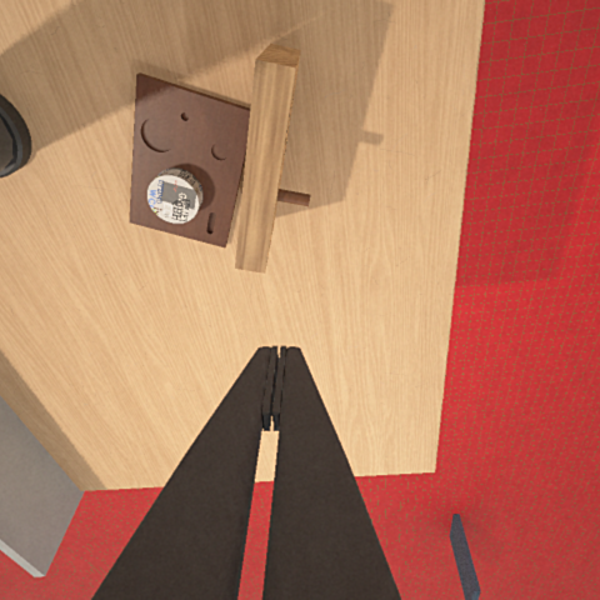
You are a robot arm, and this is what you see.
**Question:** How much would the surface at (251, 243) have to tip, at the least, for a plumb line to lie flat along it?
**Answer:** around 90 degrees

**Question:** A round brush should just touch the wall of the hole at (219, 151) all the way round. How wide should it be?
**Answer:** around 1.7 cm

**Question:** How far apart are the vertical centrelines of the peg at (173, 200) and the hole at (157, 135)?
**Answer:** around 5.9 cm

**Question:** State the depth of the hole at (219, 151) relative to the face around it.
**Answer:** around 0.3 cm

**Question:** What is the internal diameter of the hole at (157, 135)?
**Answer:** around 3.3 cm

